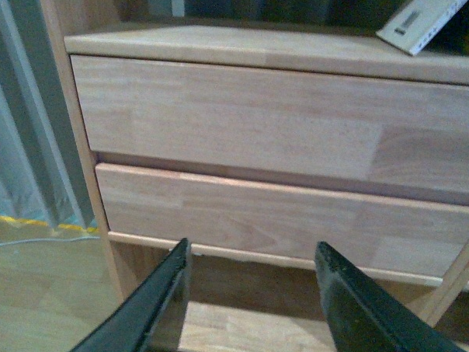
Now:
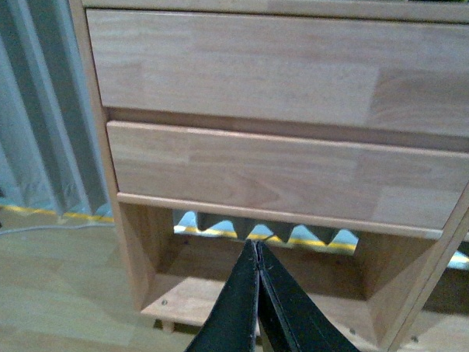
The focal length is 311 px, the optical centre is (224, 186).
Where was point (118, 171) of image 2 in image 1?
[108, 211]
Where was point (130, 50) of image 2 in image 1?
[118, 98]
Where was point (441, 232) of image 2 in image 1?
[441, 280]
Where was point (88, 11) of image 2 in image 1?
[72, 57]
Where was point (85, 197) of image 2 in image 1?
[78, 210]
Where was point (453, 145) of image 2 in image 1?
[457, 200]
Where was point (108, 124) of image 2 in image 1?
[96, 167]
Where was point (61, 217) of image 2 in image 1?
[54, 229]
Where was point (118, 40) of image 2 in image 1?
[105, 87]
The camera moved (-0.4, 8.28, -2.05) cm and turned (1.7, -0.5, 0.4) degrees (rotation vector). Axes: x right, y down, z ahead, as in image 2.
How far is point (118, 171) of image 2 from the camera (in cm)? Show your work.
In image 1: (108, 211)
Lens distortion: small
Corrected for the turn = (108, 211) rotated by (-1.7, 0.5, -0.4) degrees = (111, 221)
Disparity in y = 221 - 171 = 50 px
Pixels from centre = 221 - 186 = 35 px
Depth = (focal length * move down - pixels from centre * move ahead) / disparity = (311 * 8.28 - 35 * (-2.05)) / 50 = (2575.08 - (-71.75)) / 50 = 2646.83 / 50 = 52.9 cm
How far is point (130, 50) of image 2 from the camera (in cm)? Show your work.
In image 1: (118, 98)
Lens distortion: small
Corrected for the turn = (118, 98) rotated by (-1.7, 0.5, -0.4) degrees = (121, 109)
Disparity in y = 109 - 50 = 59 px
Pixels from centre = 109 - 186 = -77 px
Depth = (focal length * move down - pixels from centre * move ahead) / disparity = (311 * 8.28 - (-77) * (-2.05)) / 59 = (2575.08 - 157.85) / 59 = 2417.23 / 59 = 41.0 cm
